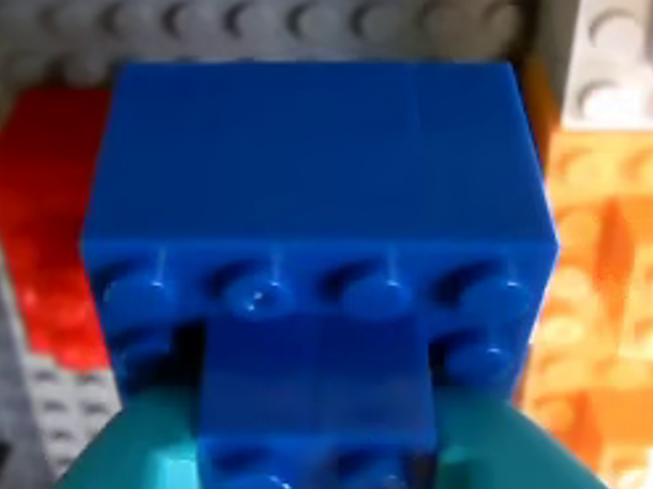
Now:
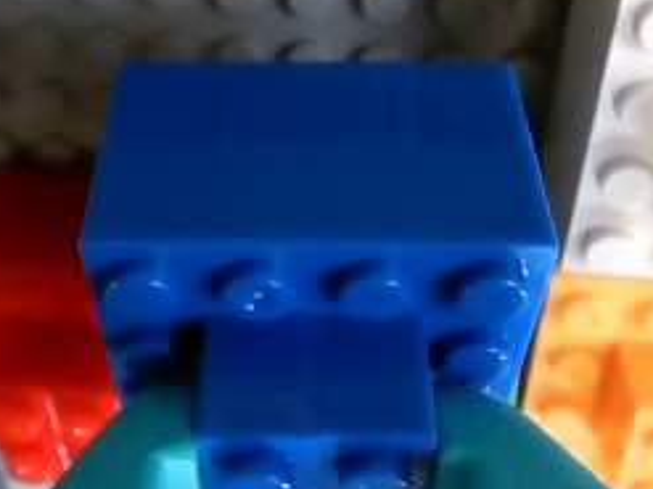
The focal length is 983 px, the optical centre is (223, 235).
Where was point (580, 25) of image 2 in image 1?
out of view
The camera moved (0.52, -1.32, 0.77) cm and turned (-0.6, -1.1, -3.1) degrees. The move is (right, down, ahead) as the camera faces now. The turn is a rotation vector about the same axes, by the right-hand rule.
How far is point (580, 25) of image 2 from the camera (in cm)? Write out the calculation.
In image 1: out of view, so can't triangulate
Depth by eye ≈ 9.1 cm
